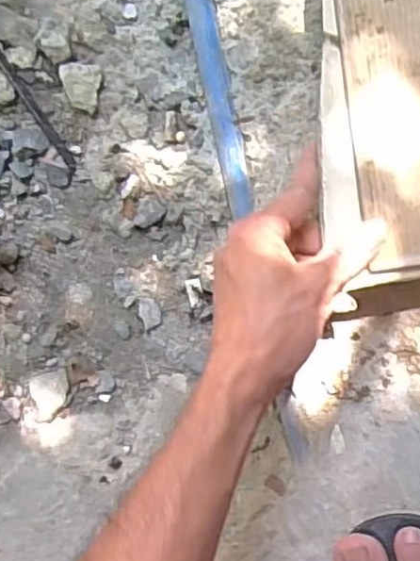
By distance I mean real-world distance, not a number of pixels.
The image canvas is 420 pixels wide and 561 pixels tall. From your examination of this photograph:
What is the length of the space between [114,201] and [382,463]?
0.285 meters

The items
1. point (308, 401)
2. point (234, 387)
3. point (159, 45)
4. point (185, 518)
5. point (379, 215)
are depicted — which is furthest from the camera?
point (159, 45)

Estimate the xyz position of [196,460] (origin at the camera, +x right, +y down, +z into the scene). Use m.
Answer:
(-0.007, 0.088, 0.309)

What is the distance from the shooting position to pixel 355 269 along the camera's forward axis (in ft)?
1.280

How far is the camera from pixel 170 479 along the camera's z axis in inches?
12.01

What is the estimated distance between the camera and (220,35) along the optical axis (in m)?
0.478

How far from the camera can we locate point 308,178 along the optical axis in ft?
1.318

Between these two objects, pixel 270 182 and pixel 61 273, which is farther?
pixel 61 273

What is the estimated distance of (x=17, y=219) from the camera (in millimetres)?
525

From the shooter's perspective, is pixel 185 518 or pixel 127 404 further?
pixel 127 404

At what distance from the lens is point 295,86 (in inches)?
18.55

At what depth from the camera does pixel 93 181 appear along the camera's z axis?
1.677ft

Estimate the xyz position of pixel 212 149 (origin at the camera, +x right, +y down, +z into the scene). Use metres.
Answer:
(0.003, -0.096, 0.483)

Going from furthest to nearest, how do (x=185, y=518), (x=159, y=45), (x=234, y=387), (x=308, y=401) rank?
(x=159, y=45) → (x=308, y=401) → (x=234, y=387) → (x=185, y=518)

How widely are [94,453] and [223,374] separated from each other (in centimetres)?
20.5

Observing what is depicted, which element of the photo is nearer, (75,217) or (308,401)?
(308,401)

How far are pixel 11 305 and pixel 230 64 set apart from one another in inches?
9.77

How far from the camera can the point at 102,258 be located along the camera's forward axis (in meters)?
0.517

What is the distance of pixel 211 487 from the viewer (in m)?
0.310

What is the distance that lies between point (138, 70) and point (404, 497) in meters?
0.378

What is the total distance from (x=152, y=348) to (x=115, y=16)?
0.253 metres

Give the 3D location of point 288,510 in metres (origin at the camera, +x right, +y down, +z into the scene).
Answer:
(0.058, 0.171, 0.459)

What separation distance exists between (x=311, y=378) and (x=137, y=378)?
13.9cm
